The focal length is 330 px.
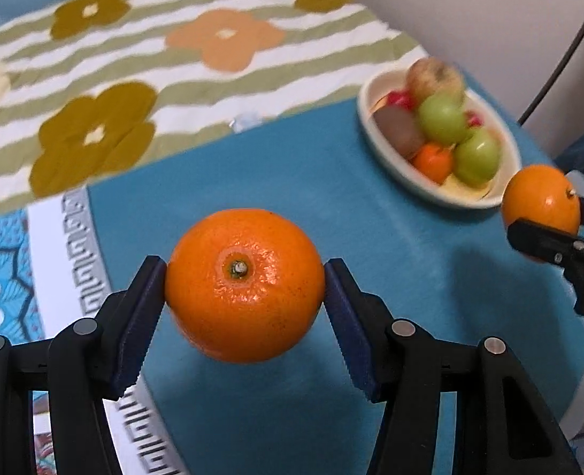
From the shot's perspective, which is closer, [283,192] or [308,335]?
[308,335]

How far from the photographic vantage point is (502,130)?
32.2 centimetres

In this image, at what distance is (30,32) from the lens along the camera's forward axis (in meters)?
0.593

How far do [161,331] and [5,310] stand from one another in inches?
5.27

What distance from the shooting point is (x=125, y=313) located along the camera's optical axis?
80mm

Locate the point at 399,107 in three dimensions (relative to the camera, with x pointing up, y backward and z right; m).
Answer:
(0.121, -0.292, 0.109)

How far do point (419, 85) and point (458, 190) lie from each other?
0.115 m

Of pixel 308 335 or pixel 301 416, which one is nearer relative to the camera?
pixel 301 416

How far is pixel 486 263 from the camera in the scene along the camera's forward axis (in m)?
0.272

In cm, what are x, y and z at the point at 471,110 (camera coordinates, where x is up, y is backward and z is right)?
(14.5, -34.8, 23.1)

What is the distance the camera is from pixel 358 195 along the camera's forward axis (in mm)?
286

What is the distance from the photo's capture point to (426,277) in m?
0.258

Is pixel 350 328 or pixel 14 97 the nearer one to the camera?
pixel 350 328

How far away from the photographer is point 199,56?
618 millimetres

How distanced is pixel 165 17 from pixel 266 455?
3.030ft

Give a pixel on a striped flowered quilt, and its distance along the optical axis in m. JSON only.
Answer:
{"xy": [87, 66], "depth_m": 0.564}

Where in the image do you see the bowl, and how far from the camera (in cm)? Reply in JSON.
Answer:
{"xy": [383, 147], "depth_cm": 27.1}

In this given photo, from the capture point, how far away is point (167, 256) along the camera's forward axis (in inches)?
9.23

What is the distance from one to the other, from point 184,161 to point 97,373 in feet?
0.802
